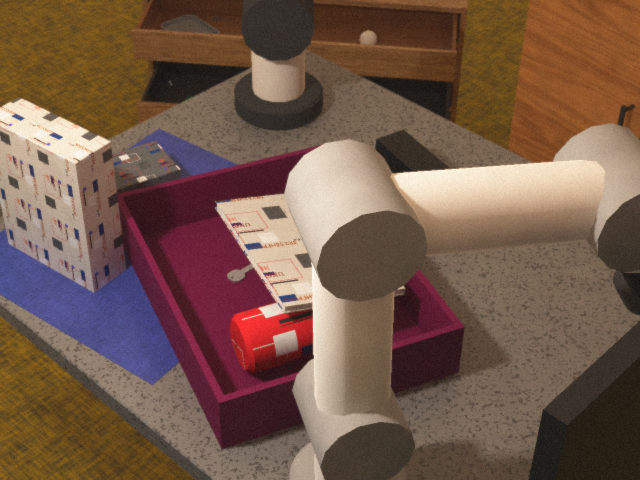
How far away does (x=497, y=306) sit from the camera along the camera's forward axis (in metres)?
1.458

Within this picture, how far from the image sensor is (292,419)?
1.289m

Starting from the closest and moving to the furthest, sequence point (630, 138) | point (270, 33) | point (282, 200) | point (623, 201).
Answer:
point (623, 201) < point (630, 138) < point (282, 200) < point (270, 33)

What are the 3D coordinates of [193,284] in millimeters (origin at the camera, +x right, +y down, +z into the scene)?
(-163, 57, 1476)

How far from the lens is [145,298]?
145.8 cm

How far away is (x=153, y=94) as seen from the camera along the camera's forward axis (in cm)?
296.5

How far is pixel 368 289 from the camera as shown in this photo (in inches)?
38.03

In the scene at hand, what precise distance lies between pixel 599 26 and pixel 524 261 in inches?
32.75

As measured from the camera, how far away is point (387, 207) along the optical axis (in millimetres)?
921

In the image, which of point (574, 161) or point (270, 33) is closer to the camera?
point (574, 161)

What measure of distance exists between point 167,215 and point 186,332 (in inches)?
11.28

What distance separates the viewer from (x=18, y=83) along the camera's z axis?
11.248 feet

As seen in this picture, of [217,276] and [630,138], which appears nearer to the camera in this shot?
[630,138]

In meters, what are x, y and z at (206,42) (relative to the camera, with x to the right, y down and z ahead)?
(-0.270, -0.469, 2.724)

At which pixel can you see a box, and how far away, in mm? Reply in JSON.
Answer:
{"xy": [60, 194], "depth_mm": 1391}

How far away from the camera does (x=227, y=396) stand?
1229 mm

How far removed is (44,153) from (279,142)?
1.503 feet

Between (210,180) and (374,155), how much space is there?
1.927 ft
